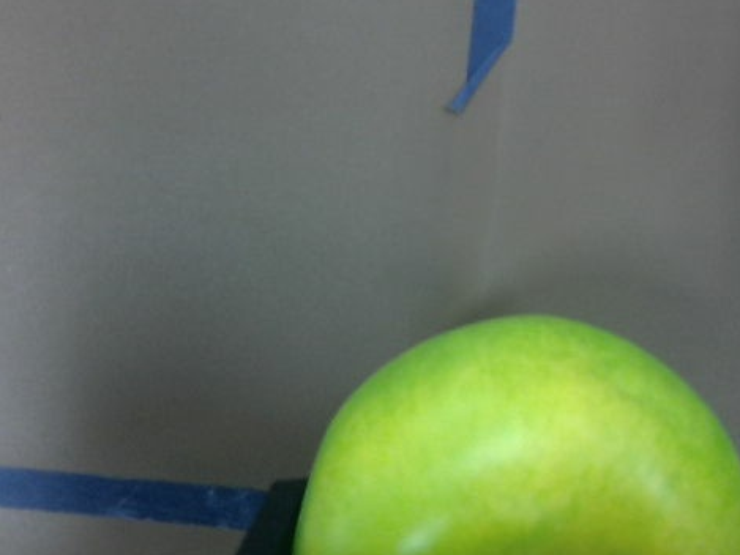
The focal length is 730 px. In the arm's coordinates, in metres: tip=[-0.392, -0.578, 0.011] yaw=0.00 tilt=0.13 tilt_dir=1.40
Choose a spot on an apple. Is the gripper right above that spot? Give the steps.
Apple: at (524, 465)
Spot straight below the gripper: (513, 498)
Error right in the image ≈ -0.001 m
Error up in the image ≈ 0.019 m
Image right, in the arm's axes = (cos(yaw), sin(yaw)) = (cos(0.00), sin(0.00)) = (1.000, 0.000)
Image up, in the arm's axes = (-sin(yaw), cos(yaw)) = (0.000, 1.000)
Move = error right × image right + error up × image up = -0.001 × (1.000, 0.000) + 0.019 × (0.000, 1.000) = (-0.001, 0.019) m
Goal = tip + move = (-0.392, -0.578) + (-0.001, 0.019) = (-0.393, -0.559) m
Length of the move = √((-0.001)² + 0.019²) = 0.019 m
Lined up (within 0.02 m)? 0.019 < 0.02, so yes
